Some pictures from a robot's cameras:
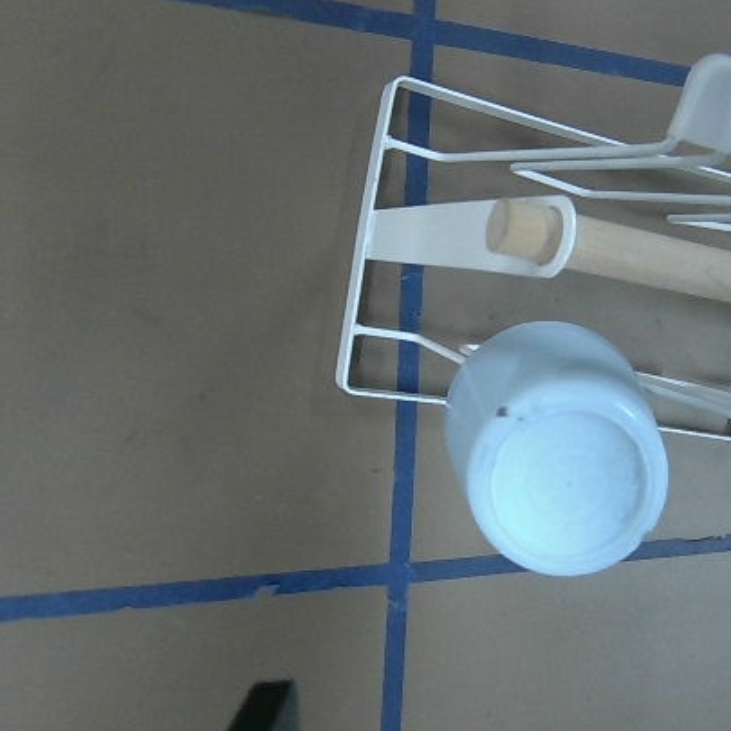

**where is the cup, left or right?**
Right.

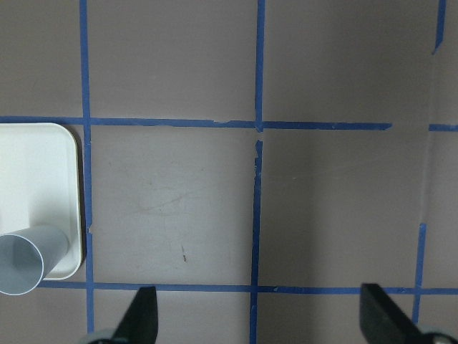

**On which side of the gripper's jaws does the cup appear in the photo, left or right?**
Left.

